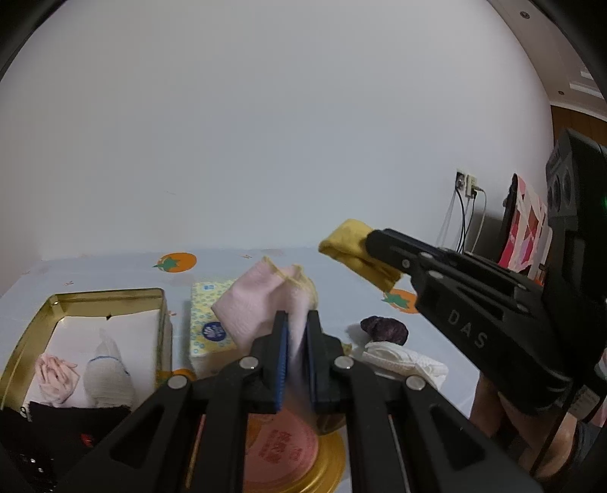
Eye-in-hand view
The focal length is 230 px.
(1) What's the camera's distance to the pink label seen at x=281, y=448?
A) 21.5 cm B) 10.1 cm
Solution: B
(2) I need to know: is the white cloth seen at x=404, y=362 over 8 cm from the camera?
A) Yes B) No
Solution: A
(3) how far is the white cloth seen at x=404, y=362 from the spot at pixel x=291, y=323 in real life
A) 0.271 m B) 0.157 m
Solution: B
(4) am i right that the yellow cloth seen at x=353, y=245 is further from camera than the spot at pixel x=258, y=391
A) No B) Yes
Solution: B
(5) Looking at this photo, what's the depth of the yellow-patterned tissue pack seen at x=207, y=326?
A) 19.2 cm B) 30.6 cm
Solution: A
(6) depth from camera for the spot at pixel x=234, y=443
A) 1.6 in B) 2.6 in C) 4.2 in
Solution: A
